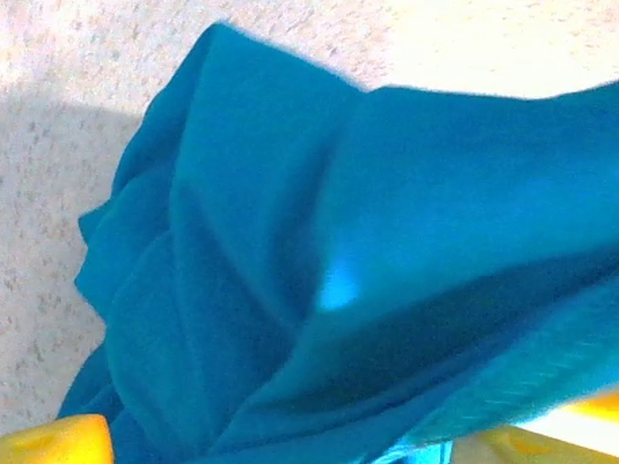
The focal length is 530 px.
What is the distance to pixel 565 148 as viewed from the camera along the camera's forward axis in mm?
82

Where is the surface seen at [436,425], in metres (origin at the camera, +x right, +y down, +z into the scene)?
(0.019, 0.029, 0.080)

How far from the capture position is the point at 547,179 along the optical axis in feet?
0.26

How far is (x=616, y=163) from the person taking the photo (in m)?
0.08

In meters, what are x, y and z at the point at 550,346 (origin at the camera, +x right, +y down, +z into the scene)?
(0.034, 0.016, 0.076)

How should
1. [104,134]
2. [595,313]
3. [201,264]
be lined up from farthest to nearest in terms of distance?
[104,134]
[201,264]
[595,313]

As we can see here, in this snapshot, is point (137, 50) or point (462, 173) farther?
point (137, 50)

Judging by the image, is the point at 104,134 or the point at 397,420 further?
the point at 104,134

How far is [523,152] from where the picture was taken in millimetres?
83

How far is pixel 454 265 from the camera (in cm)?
8.3

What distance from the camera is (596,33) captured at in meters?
0.45

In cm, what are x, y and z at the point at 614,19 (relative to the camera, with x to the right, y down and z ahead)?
(25.0, -17.5, 45.6)

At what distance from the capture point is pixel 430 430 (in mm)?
80

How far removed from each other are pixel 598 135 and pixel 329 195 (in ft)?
0.14

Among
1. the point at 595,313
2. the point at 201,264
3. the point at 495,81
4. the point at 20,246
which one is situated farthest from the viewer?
the point at 495,81

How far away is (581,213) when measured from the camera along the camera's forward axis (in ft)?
0.26

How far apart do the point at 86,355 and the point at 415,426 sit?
0.24 metres

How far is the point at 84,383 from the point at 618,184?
0.864 ft

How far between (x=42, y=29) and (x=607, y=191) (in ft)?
1.16

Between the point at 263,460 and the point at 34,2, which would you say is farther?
the point at 34,2

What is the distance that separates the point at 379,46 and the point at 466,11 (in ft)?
0.28

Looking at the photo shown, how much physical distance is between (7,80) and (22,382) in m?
0.18

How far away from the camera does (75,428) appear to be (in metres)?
0.08
